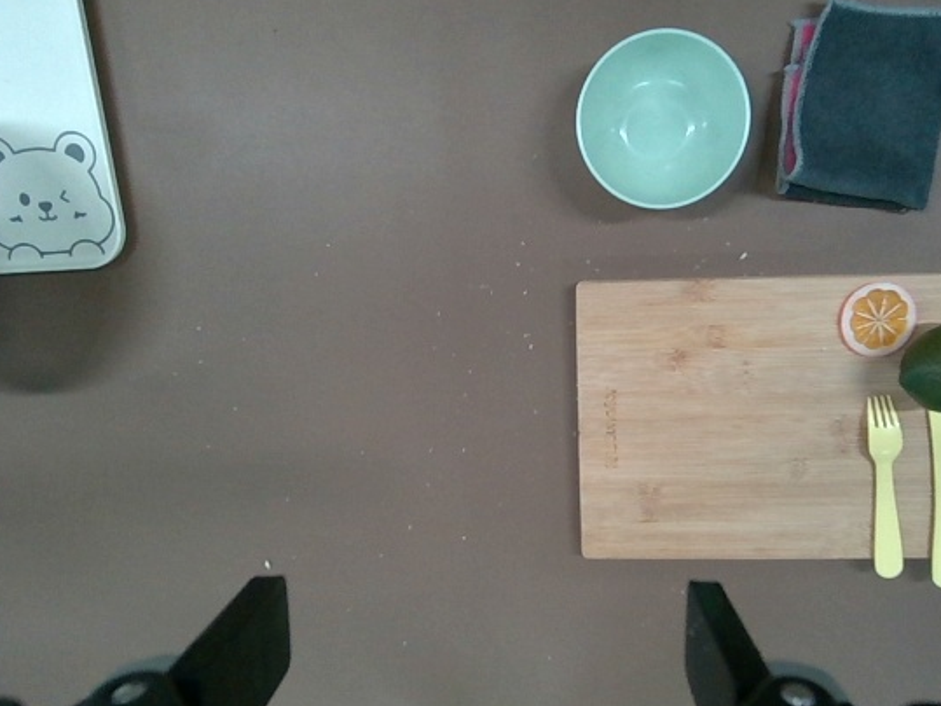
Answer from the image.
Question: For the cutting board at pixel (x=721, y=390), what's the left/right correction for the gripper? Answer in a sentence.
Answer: The left-right offset of the cutting board at pixel (x=721, y=390) with respect to the end effector is 16.2 centimeters right.

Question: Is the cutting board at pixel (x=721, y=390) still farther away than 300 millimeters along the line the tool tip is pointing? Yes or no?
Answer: yes

